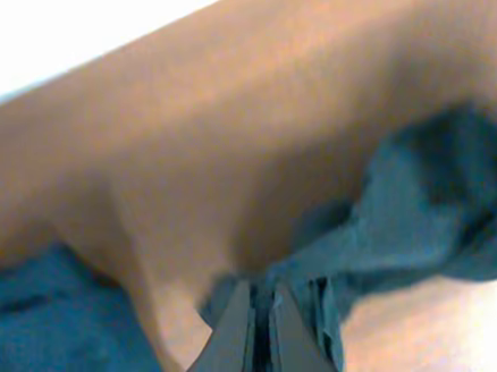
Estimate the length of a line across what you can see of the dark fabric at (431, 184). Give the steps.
Physical size ≈ 17.3 cm
Edge pixels: (417, 126), (454, 277)
Size in pixels = √((454 − 417)² + (277 − 126)²) = 155 px
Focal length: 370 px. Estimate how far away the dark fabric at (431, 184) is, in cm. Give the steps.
Depth = focal length × physical size ÷ size in pixels = 370 × 17.3 ÷ 155 = 41.3 cm
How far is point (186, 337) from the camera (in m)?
0.410
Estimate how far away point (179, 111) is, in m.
0.468
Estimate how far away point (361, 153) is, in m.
0.436
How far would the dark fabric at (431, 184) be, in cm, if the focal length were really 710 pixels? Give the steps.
Depth = focal length × physical size ÷ size in pixels = 710 × 17.3 ÷ 155 = 79.2 cm
